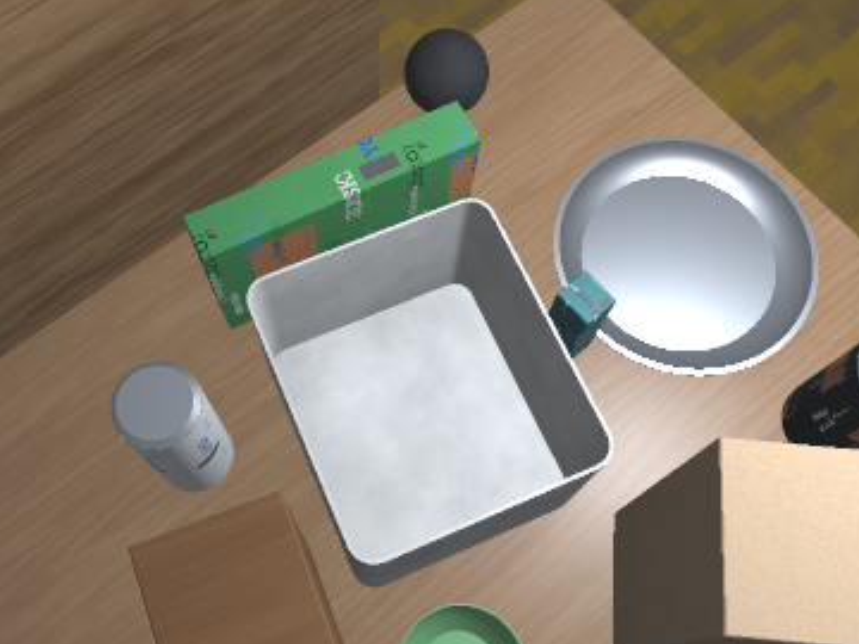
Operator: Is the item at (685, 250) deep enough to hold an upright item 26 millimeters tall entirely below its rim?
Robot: no
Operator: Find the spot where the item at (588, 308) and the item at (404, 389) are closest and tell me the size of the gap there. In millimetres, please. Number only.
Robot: 27
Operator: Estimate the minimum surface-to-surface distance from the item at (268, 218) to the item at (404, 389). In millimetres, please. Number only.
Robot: 30
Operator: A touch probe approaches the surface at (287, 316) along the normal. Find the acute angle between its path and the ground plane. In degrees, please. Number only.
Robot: 0
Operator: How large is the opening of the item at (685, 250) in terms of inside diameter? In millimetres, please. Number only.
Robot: 188
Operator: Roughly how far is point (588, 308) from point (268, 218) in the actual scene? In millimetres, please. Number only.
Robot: 215
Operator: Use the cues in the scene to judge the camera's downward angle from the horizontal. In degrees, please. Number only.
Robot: 68
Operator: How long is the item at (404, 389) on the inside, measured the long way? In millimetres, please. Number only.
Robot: 182
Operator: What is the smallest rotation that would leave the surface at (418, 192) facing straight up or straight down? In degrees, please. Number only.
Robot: 90
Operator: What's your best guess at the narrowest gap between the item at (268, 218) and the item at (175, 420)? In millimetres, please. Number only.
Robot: 72
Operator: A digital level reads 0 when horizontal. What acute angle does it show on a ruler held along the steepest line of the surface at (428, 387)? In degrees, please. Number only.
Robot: 0
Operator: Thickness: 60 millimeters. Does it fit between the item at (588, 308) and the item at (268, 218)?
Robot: yes
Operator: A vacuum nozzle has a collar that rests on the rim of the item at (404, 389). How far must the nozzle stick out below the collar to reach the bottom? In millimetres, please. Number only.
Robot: 128
